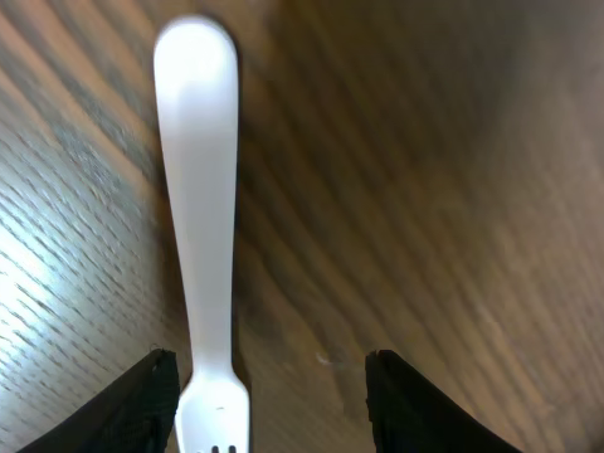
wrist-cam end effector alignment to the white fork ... left 0.02 m, then up 0.07 m
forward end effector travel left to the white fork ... 0.05 m
